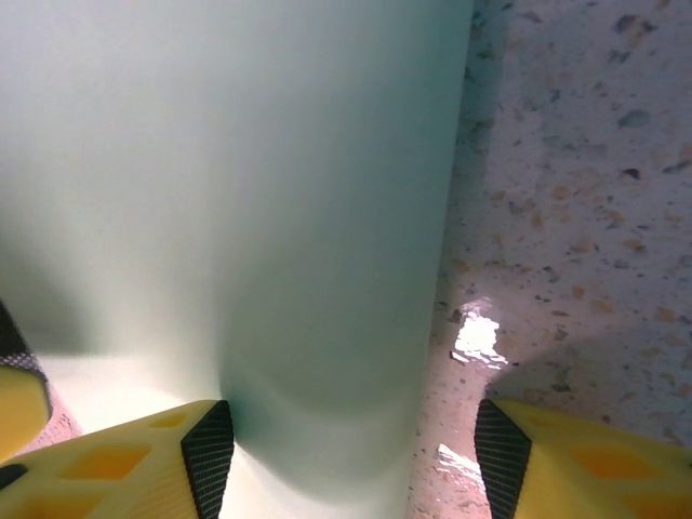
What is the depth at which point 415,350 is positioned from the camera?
0.093 metres

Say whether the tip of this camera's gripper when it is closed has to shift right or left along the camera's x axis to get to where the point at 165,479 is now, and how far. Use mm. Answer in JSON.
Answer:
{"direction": "left", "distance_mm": 29}

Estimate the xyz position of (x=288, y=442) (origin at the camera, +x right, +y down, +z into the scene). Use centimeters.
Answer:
(-1.5, 4.4, 10.4)

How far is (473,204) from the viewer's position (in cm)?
7.9

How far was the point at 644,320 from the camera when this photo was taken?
7.3cm

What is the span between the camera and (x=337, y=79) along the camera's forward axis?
0.070 metres

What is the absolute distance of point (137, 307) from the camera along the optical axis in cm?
10.1

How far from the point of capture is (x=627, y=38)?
0.061 metres

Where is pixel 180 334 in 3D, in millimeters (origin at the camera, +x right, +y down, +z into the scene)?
(-40, 17, 101)

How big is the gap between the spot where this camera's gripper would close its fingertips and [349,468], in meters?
0.020

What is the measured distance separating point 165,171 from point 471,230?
0.062m

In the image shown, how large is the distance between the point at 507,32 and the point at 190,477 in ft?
0.296

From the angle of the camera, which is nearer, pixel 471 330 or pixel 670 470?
pixel 670 470

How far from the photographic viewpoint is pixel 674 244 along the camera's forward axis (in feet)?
0.219

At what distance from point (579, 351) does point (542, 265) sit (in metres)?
0.018

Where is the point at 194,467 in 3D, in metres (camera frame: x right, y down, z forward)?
(-0.027, 0.035, 0.073)

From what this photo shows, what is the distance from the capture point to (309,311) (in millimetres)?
89

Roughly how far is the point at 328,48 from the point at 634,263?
62mm

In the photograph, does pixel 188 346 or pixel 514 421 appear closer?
pixel 514 421

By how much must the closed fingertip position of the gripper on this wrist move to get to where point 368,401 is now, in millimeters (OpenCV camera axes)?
(3, -3, 3)

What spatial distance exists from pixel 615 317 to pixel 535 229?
21 millimetres

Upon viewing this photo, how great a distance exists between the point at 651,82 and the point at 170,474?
0.304 feet

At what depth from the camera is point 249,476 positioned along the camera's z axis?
0.112 m

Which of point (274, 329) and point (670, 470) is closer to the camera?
point (670, 470)

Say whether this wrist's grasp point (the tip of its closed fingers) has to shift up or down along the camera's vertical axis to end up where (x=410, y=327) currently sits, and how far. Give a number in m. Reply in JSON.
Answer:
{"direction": "up", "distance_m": 0.021}
